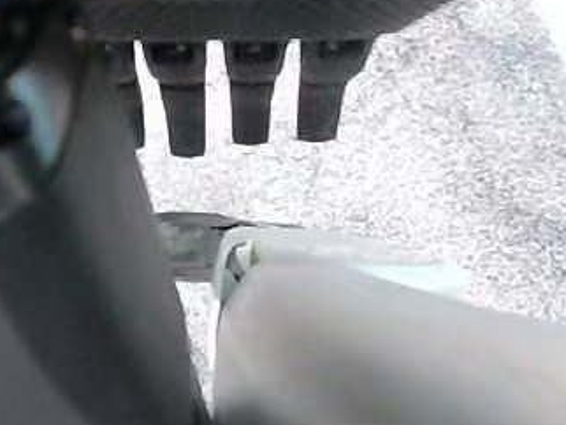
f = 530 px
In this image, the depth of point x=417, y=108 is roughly 0.531 metres.
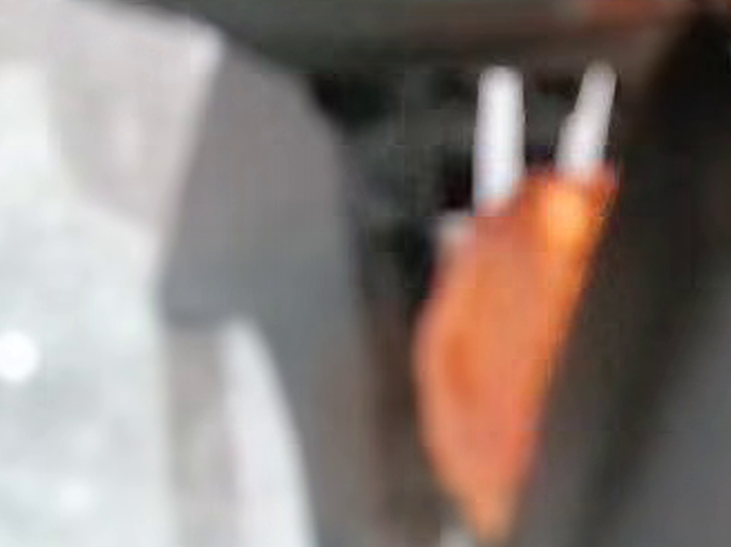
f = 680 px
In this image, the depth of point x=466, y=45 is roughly 0.070 metres.
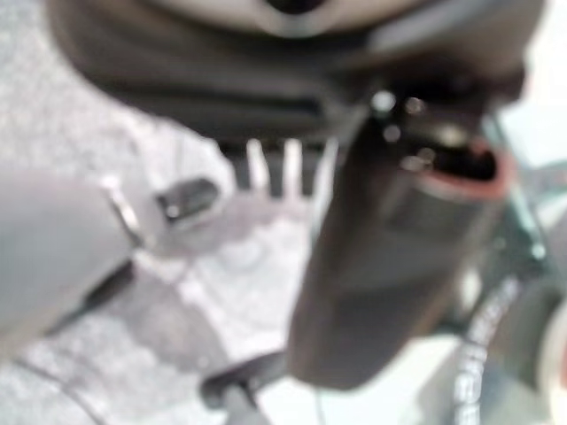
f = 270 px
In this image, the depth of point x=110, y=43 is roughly 0.049 metres.
